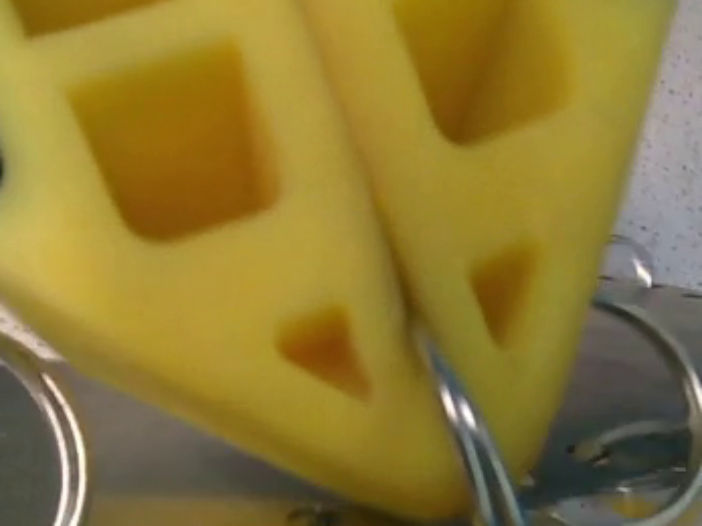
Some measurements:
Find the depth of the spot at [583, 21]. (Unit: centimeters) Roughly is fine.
The spot at [583, 21] sits about 5 centimeters away.

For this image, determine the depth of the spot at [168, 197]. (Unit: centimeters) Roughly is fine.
Somewhere near 5 centimeters.

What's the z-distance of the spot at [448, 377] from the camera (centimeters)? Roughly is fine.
Close to 5 centimeters.

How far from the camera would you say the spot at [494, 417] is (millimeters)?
It's roughly 52 millimeters from the lens.

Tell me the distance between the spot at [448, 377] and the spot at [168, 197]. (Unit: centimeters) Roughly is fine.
That's roughly 2 centimeters.

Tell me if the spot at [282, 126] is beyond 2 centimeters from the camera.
yes

